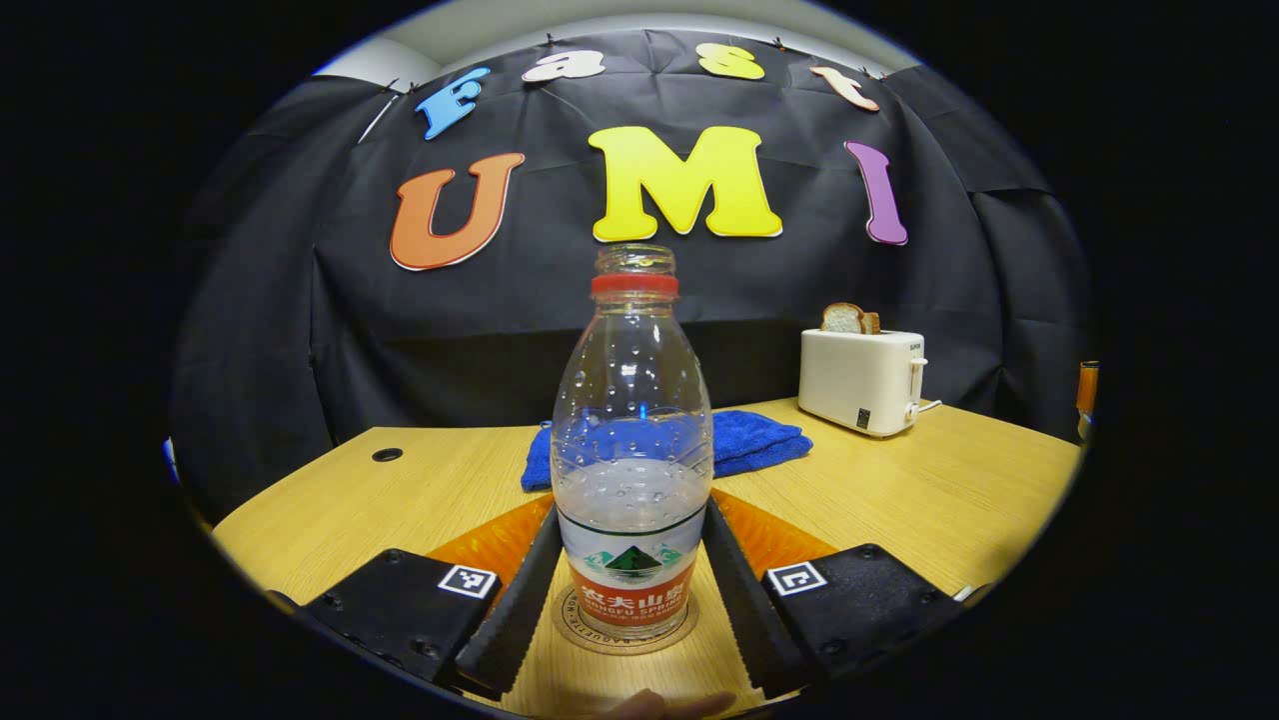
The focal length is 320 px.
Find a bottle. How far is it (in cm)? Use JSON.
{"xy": [633, 441], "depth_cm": 9.3}
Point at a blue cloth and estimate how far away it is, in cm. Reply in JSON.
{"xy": [756, 443], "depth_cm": 32.8}
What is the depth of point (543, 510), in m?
0.118
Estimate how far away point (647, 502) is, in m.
0.091
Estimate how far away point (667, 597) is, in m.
0.100
